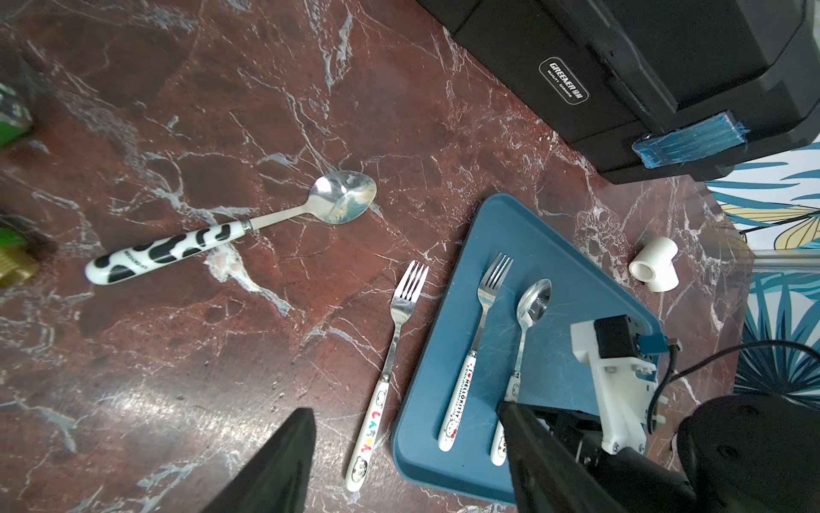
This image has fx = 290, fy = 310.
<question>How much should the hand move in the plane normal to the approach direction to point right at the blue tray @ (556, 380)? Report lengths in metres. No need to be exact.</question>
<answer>Right 0.17 metres, then down 0.18 metres</answer>
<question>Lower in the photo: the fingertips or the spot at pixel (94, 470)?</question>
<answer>The spot at pixel (94, 470)</answer>
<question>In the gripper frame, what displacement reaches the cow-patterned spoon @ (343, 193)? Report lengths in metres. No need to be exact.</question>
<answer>Left 0.05 metres, then up 0.03 metres, then forward 0.14 metres</answer>
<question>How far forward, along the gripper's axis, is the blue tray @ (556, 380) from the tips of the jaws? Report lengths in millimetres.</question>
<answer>176 millimetres</answer>
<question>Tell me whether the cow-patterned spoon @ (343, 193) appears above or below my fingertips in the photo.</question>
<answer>Above</answer>
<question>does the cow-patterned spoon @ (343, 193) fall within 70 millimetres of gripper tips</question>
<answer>Nope</answer>
